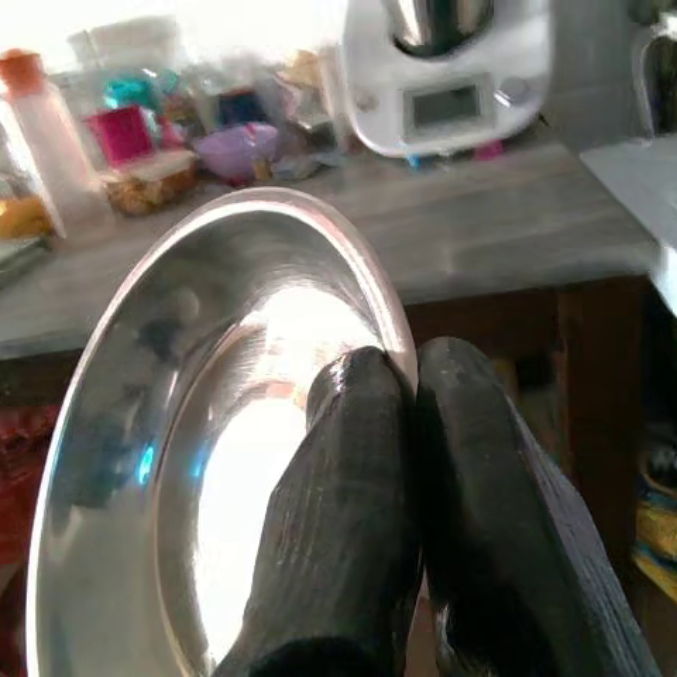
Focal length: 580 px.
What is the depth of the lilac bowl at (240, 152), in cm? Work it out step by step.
Actual size ≈ 12.3 cm
Edges: (203, 162), (277, 144)
Apparent size = √((277 − 203)² + (162 − 144)²) = 76 px
Depth = focal length × actual size / apparent size = 580 × 12.3 / 76 = 93.9 cm
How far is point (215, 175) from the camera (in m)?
0.939
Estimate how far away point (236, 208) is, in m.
0.144
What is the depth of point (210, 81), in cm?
102.6
